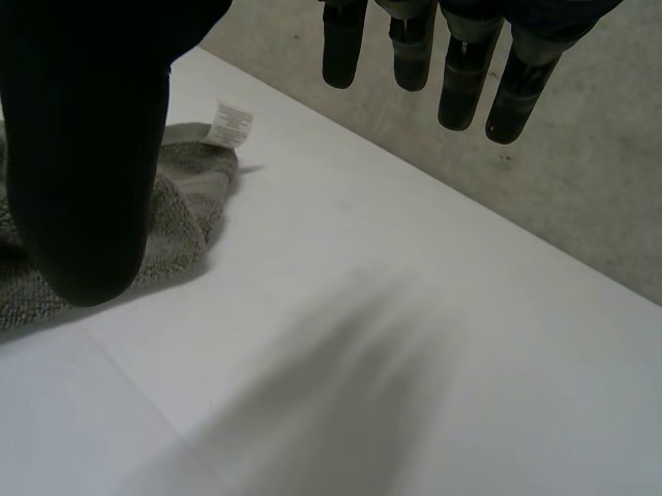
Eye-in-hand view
Q: Give the depth of the surface at x=200, y=105 relative to the camera. Use cm. Number only.
A: 56.6
Q: Give the depth of the surface at x=396, y=223 relative to the camera. Use cm. Number only.
A: 46.3
Q: Give the depth of the surface at x=80, y=401 relative to the camera. Use cm. Number only.
A: 20.1
Q: Give the depth of the surface at x=494, y=371 relative to the camera. Use cm. Number only.
A: 31.0
Q: Give the depth of the surface at x=238, y=298 relative to the camera. Use cm. Number only.
A: 28.7
